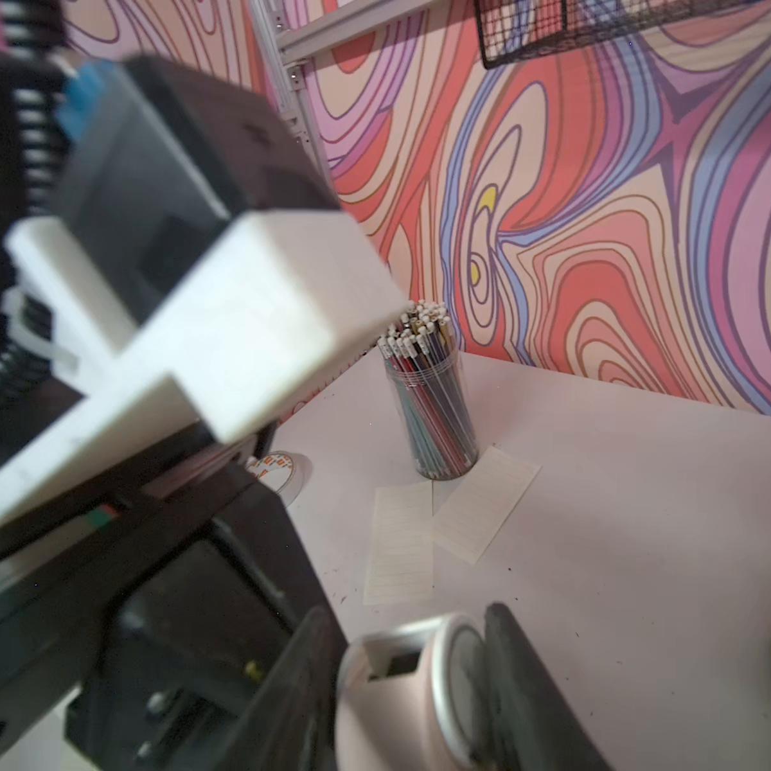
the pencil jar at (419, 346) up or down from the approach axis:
down
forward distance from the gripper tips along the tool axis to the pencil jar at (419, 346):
13 in
